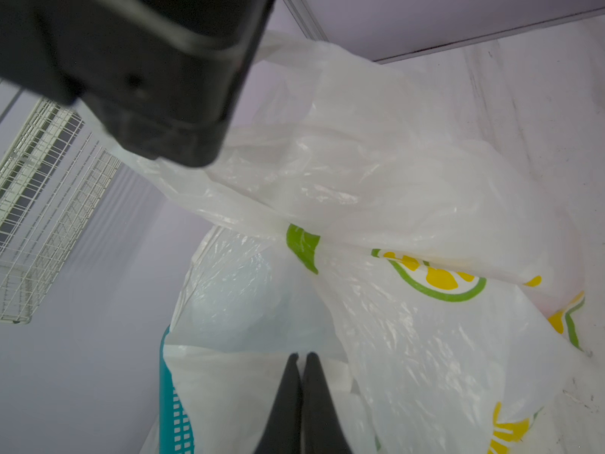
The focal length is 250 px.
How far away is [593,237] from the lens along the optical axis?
0.263 meters

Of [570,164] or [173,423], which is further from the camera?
[173,423]

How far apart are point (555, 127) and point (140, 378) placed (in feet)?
2.712

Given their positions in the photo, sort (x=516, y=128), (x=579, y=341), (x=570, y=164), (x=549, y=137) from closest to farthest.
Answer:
1. (x=579, y=341)
2. (x=570, y=164)
3. (x=549, y=137)
4. (x=516, y=128)

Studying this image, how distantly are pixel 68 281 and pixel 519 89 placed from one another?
0.770 metres

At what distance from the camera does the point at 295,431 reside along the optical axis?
0.063 metres

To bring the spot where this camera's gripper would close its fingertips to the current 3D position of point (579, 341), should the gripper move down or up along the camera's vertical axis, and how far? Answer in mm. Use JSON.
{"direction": "down", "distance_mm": 53}

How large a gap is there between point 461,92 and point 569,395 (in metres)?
0.404

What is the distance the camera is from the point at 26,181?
14.32 inches

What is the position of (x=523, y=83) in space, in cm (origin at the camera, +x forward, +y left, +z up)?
(36.7, -32.3, 19.6)

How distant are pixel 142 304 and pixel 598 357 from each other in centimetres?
66.9

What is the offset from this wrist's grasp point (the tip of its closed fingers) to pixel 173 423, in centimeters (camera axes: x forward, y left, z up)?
(30.7, 20.0, -23.5)

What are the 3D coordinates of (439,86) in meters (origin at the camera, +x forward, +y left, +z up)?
(0.453, -0.247, 0.237)

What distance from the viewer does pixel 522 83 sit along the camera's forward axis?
0.368 m

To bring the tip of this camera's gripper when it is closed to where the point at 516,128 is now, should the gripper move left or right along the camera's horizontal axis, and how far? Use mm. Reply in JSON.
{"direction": "right", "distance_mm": 298}

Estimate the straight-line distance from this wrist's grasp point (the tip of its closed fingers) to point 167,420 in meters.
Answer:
0.436

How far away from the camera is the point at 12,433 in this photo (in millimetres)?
435

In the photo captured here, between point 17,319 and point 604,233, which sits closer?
point 604,233

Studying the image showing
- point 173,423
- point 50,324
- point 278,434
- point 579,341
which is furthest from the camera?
point 50,324

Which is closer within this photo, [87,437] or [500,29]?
[500,29]

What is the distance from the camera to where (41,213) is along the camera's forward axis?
0.391m

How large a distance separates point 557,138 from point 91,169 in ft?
2.209

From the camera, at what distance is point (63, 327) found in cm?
45.0

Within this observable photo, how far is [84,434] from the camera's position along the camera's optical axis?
50.7 centimetres

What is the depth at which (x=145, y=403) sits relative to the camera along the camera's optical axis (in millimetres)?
574

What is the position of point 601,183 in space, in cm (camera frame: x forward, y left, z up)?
(27.5, -32.8, 4.5)
